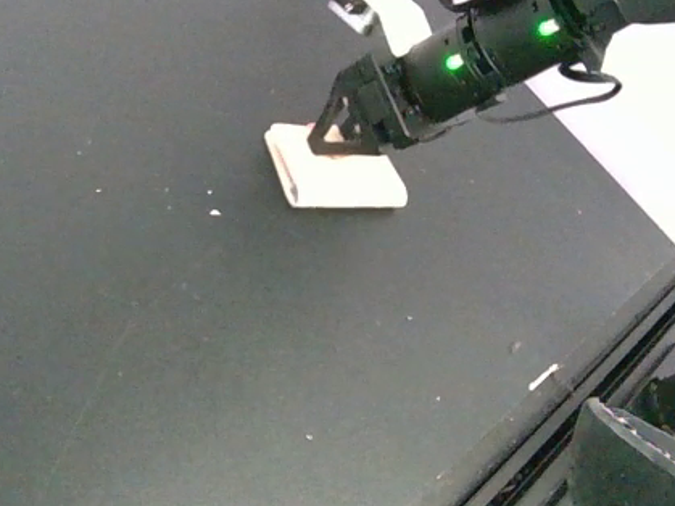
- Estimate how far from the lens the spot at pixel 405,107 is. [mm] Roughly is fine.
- 417mm
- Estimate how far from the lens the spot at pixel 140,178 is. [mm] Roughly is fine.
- 415mm
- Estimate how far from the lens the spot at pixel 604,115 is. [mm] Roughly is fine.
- 800mm
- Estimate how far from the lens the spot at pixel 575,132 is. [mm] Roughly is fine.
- 828mm
